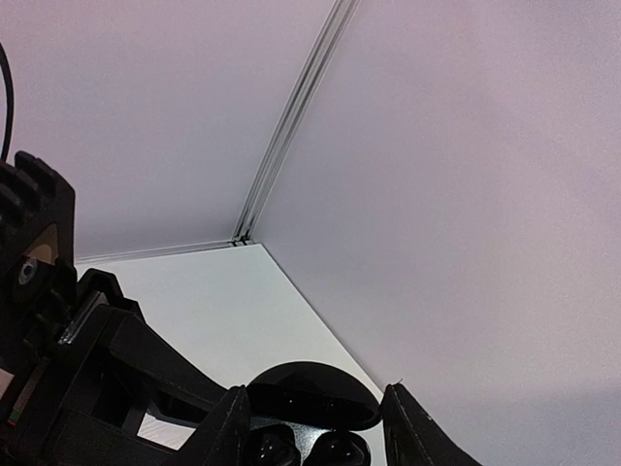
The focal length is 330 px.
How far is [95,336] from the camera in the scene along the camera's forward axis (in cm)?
9.7

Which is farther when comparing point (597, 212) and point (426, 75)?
point (426, 75)

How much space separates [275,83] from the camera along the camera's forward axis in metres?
0.611

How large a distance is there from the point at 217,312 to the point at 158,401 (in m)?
0.471

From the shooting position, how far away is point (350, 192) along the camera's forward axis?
23.66 inches

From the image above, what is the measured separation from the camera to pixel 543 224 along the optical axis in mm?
371

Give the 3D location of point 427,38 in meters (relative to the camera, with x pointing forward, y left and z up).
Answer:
(0.456, -0.189, 0.317)

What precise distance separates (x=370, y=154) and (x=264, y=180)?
0.281m

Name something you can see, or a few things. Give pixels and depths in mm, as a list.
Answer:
- case (310,388): 96 mm

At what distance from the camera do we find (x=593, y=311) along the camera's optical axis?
0.325 meters

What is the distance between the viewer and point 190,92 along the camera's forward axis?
510mm

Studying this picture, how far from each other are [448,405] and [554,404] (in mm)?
185

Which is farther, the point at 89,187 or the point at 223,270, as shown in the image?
the point at 223,270

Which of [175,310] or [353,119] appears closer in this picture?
[175,310]

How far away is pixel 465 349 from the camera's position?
46.4 cm

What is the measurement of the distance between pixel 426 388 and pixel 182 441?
40.5cm

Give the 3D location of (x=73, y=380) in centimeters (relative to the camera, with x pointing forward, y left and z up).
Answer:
(8.2, 7.9, -4.9)

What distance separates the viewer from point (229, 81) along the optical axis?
0.544m
